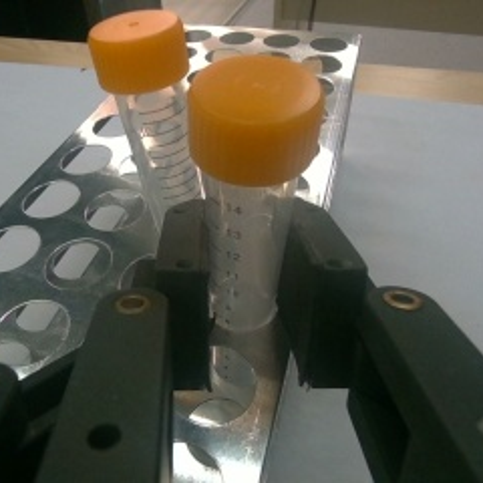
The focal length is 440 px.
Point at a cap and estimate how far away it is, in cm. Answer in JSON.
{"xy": [135, 41], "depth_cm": 8.7}
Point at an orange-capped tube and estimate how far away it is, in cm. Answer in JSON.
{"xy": [254, 95], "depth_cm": 6.0}
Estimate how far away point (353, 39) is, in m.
0.222
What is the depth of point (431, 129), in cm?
29.4
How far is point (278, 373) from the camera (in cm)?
8.7
